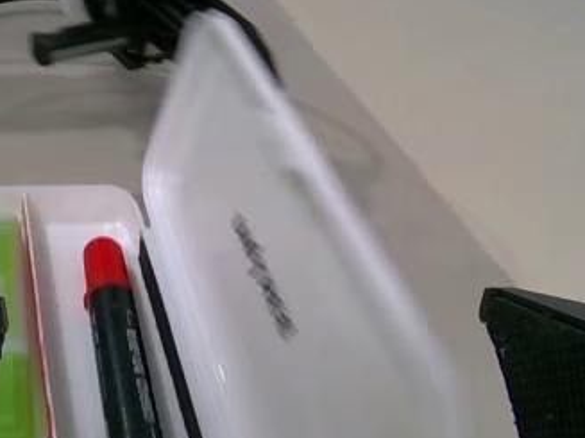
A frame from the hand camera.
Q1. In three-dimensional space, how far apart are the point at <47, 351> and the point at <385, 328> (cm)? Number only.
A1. 14.1

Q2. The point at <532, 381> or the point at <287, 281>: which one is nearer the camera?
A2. point at <532, 381>

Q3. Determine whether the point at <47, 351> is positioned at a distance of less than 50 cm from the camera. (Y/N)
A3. Y

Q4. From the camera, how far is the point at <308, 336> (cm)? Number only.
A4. 19.4

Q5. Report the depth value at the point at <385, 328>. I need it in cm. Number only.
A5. 16.2

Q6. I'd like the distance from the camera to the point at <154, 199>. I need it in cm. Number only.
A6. 28.6

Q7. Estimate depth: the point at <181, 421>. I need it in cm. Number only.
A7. 23.9

